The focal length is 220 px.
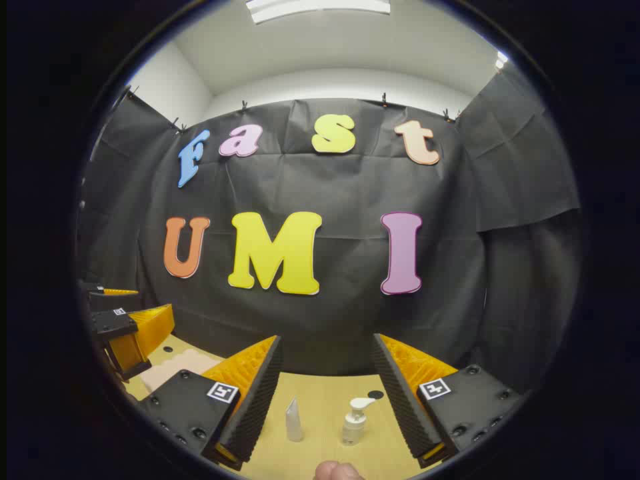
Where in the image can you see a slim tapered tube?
(294,420)

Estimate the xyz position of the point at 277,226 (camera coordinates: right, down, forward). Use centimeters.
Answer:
(-16.9, -6.1, 80.5)

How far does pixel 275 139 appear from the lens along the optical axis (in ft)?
3.068

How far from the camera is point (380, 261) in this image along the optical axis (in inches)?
28.85

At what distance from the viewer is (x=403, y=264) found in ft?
2.394

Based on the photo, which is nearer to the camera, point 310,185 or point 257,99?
point 310,185

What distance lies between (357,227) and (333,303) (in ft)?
1.103

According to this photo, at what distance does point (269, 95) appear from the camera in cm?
120.9

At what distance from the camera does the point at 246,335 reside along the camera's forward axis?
71.5 cm

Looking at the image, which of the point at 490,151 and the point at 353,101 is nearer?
the point at 490,151

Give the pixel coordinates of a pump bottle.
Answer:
[355, 420]

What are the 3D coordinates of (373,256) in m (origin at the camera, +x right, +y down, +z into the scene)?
(0.195, 0.067, 0.738)

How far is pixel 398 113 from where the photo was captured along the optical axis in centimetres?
95.1

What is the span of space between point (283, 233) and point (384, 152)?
631 millimetres

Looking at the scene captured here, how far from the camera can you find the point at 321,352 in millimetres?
690

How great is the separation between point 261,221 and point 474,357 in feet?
4.211

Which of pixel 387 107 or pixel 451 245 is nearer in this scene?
pixel 451 245

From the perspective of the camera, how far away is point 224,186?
36.04 inches

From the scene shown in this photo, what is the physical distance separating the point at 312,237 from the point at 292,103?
0.944 metres
